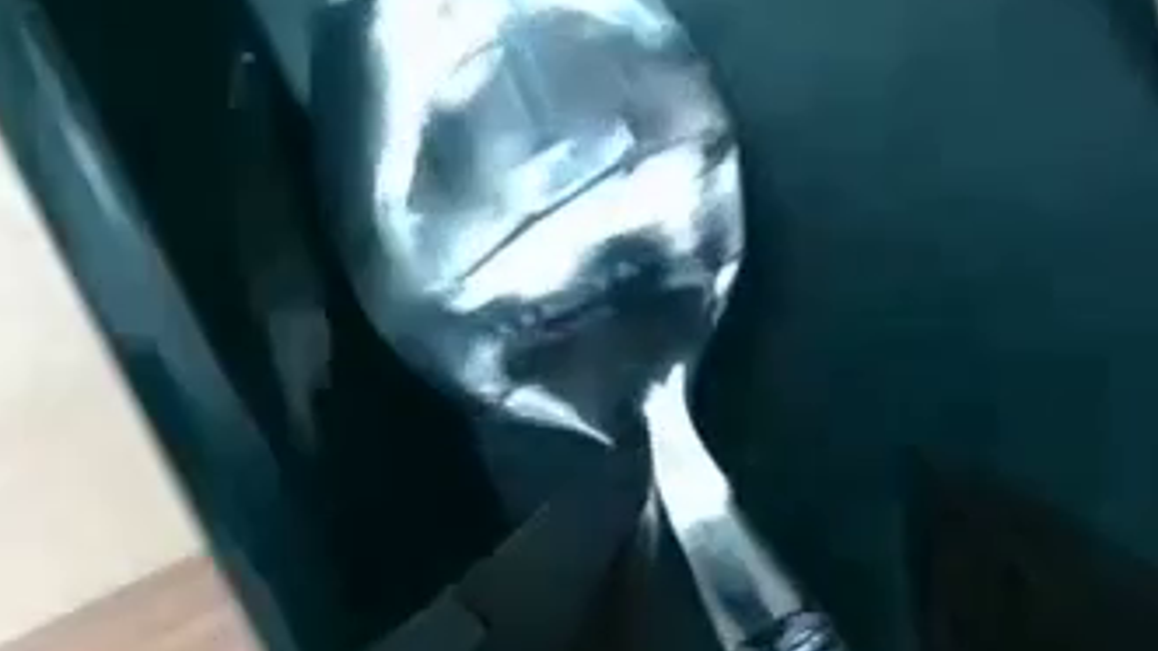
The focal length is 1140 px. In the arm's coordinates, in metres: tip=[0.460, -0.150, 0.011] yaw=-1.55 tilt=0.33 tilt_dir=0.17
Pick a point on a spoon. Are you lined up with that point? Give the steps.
Spoon: at (592, 330)
Where the gripper would land: (771, 471)
Offset right in the picture ≈ -0.019 m
Offset up in the picture ≈ 0.016 m
Picture right, in the arm's axes = (cos(yaw), sin(yaw)) = (cos(-1.55), sin(-1.55)) = (0.021, -1.000)
Picture up, in the arm's axes = (-sin(yaw), cos(yaw)) = (1.000, 0.021)
Move = offset right × picture right + offset up × picture up = -0.019 × (0.021, -1.000) + 0.016 × (1.000, 0.021) = (0.016, 0.019) m
New position = tip + move = (0.460, -0.150) + (0.016, 0.019) = (0.476, -0.131) m
Length of the move = √(0.016² + 0.019²) = 0.025 m
Lined up (within 0.02 m)? 0.025 ≥ 0.02, so no
